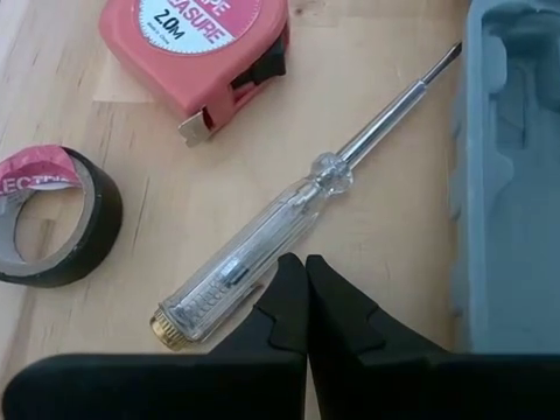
The camera is separated from the black tape roll at pixel column 42, row 216 by 12.0 cm.
Along the camera's viewing axis, pixel column 326, row 305 is 7.8 cm out.
The actual distance between the black tape roll at pixel column 42, row 216 and the red tape measure at pixel column 195, row 47 is close to 7.3 cm.
